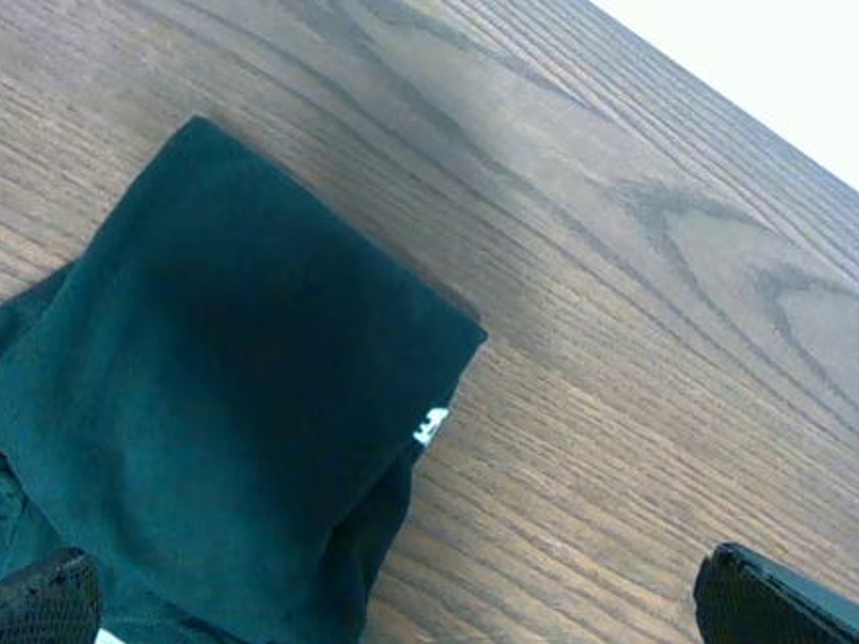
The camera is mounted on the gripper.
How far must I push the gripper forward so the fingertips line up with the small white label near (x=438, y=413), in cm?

Estimated 15.8 cm.

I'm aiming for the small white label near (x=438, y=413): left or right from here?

It's right for the small white label near (x=438, y=413).

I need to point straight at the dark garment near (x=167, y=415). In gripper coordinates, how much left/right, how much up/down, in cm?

It's 8.0 cm to the left and 4.3 cm down in the gripper's frame.

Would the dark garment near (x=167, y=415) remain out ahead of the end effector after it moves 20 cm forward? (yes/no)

No

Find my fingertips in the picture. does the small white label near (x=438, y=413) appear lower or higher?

The small white label near (x=438, y=413) is higher in the picture.

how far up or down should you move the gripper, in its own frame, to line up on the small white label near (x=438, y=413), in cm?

Shift 6.7 cm down.

